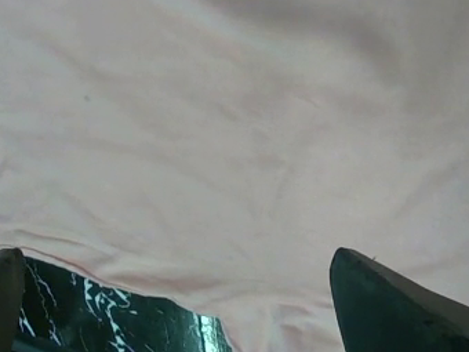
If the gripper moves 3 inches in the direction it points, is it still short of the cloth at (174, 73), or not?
yes

